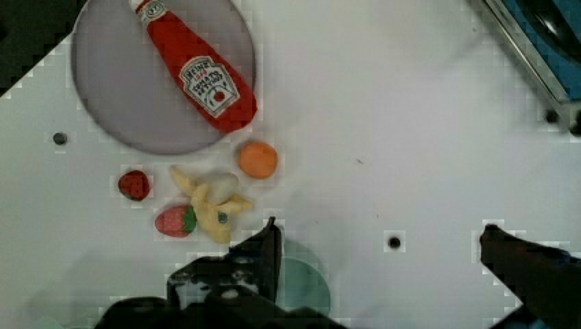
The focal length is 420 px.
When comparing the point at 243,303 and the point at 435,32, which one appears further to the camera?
the point at 435,32

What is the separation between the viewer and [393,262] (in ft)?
1.887

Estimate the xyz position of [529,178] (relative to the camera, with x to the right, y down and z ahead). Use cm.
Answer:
(31.8, 2.6, 57.8)

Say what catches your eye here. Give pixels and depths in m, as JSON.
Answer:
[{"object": "ketchup", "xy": [200, 69], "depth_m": 0.469}]

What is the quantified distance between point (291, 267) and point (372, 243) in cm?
11.5

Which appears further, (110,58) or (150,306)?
(110,58)

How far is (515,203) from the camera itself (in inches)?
22.69

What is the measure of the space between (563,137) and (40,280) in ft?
2.410

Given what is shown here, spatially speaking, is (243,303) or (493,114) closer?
(243,303)

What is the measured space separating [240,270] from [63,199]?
21.40 inches

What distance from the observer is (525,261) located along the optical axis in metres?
0.143

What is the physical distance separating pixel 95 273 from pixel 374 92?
454 mm

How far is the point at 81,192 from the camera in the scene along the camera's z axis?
22.39 inches

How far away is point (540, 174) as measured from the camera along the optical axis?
0.578 m

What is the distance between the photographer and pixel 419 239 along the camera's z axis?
1.897 ft

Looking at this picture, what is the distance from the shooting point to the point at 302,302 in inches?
21.85

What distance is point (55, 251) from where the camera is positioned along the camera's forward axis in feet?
1.880

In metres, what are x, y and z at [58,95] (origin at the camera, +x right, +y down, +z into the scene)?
(-0.314, -0.085, 0.560)
